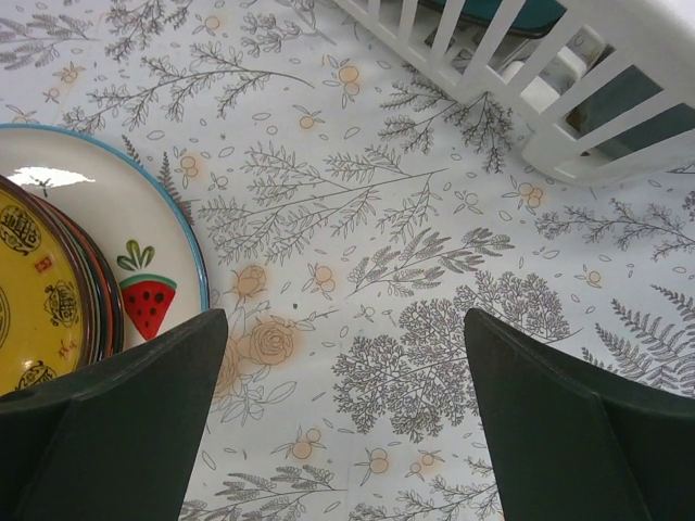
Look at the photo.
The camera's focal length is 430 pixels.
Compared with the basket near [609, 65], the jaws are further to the left in the image.
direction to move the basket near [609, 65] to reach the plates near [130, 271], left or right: left
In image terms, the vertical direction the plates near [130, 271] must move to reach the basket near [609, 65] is up.
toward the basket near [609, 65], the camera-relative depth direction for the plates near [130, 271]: closer
